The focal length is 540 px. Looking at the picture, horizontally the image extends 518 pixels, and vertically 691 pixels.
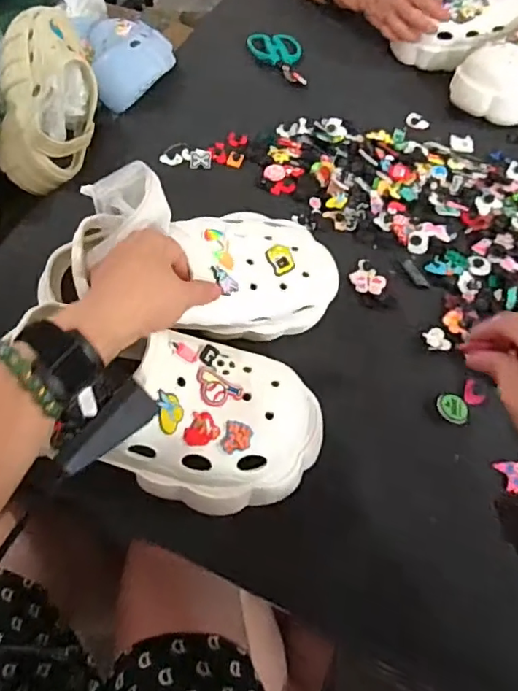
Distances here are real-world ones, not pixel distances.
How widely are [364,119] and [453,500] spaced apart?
695mm

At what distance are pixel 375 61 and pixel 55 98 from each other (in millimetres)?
508

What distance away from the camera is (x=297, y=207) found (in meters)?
0.64

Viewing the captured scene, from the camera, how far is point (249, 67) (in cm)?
77.4

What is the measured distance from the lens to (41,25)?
1.983 feet

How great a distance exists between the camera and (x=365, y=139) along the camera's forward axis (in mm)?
694

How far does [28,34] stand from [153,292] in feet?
1.60

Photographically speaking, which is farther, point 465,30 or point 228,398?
point 465,30

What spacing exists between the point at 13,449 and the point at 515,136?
2.468ft

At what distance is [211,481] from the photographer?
420 mm

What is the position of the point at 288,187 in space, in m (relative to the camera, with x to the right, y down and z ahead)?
(0.034, -0.195, 0.653)

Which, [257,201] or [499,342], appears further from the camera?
[257,201]

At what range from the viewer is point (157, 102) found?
0.73 m

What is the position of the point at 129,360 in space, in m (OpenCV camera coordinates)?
(-0.096, 0.009, 0.394)

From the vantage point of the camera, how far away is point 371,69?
0.81 m

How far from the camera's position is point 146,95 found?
0.72 m

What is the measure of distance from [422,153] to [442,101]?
14.8 centimetres

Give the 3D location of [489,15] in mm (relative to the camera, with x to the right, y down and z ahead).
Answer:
(335, -485, 783)

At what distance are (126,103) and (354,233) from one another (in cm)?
36.0

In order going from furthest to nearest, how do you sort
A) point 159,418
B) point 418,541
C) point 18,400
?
1. point 418,541
2. point 159,418
3. point 18,400

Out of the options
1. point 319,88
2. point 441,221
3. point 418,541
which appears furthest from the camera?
point 418,541

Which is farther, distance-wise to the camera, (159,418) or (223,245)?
(223,245)

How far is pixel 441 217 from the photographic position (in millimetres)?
654
